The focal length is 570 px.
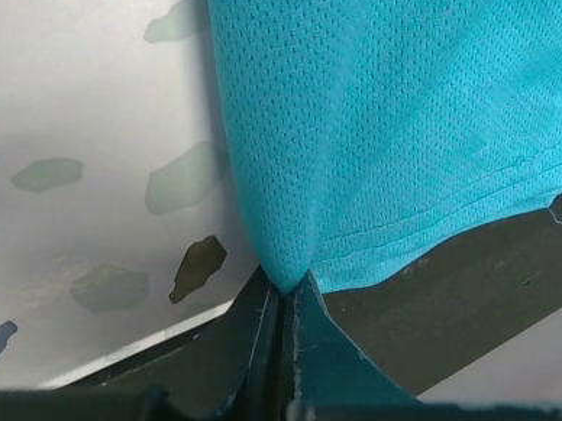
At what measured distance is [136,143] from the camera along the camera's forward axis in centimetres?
10.6

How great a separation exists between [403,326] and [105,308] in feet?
0.380

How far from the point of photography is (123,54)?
94mm

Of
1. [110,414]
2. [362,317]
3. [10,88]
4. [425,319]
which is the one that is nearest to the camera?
[110,414]

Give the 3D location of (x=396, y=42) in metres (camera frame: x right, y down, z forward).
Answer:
(0.024, -0.034, 0.112)

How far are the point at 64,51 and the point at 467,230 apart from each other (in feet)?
0.470

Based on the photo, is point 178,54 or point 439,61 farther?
point 439,61

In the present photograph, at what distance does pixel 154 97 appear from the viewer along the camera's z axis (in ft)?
0.334

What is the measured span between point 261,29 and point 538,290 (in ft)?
0.701

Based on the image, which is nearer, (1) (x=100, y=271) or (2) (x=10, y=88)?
(2) (x=10, y=88)

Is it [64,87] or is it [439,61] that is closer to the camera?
[64,87]

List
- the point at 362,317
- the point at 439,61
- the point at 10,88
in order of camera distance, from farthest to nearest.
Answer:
the point at 362,317 > the point at 439,61 > the point at 10,88

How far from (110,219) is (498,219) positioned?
0.137 meters

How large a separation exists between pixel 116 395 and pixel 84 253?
0.087 metres

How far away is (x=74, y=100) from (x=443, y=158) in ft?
0.294

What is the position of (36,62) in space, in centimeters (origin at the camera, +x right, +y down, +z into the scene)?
(-3.7, -2.3, 8.8)

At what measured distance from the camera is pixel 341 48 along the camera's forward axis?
103mm

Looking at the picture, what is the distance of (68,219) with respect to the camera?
11.0 centimetres

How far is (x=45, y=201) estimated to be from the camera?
0.105 meters

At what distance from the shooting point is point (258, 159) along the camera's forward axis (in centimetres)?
11.1

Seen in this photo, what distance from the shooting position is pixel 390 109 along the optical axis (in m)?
0.123

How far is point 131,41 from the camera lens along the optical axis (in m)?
0.093

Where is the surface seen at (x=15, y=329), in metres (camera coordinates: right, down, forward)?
(-0.055, 0.024, 0.120)
